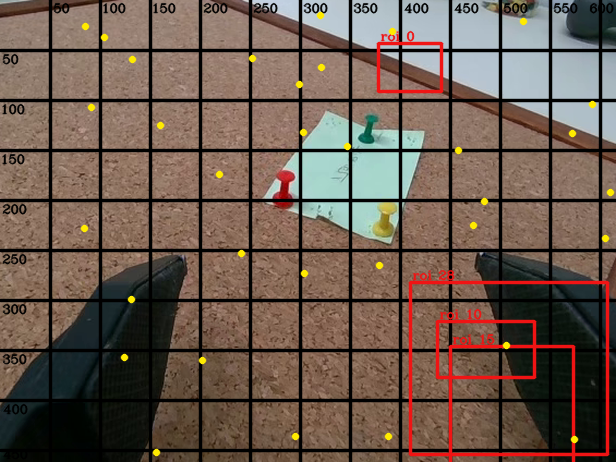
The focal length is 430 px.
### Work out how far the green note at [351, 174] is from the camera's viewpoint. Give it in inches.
Depth: 7 inches.

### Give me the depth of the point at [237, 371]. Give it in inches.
Around 4 inches.

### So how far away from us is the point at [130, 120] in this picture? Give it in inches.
The camera is 8 inches from the point at [130, 120].

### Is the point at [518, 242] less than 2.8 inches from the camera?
No.

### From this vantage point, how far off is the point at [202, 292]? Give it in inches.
Roughly 5 inches from the viewpoint.

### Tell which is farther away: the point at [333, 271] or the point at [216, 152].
The point at [216, 152] is further away.

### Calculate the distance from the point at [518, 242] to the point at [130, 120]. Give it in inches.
I get 7 inches.

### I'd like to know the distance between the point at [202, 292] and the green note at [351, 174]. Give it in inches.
Best guess: 3 inches.

